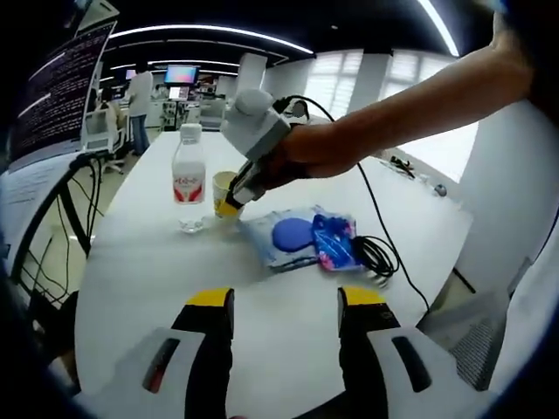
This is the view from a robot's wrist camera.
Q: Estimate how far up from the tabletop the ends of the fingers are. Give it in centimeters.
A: 11.8
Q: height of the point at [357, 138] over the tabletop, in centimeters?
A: 21.1
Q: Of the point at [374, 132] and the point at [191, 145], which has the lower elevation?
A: point at [191, 145]
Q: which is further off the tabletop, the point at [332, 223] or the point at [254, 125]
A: point at [254, 125]
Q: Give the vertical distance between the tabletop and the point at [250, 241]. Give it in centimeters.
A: 0.0
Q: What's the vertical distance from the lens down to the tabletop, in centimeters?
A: 22.4
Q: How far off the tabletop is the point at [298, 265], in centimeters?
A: 0.0
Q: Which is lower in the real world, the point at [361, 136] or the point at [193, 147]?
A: point at [193, 147]
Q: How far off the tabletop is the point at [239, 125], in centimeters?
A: 19.1
